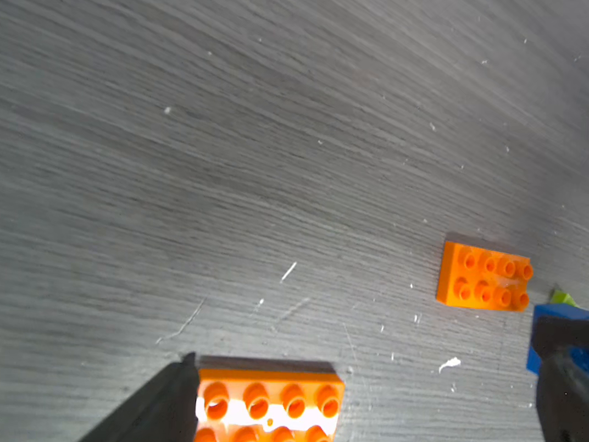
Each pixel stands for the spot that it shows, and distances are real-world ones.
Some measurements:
Tell me the distance between point <210, 3> and point <307, 214>.
Answer: 9.3 centimeters
How far is point <230, 359> from me, looking through this camera?
Answer: 16.8 centimeters
What's the camera's distance to point <57, 264>?
Answer: 14.5 centimeters
Tell me which of point <483, 123> and point <204, 48> is more distant from the lens.
Answer: point <483, 123>
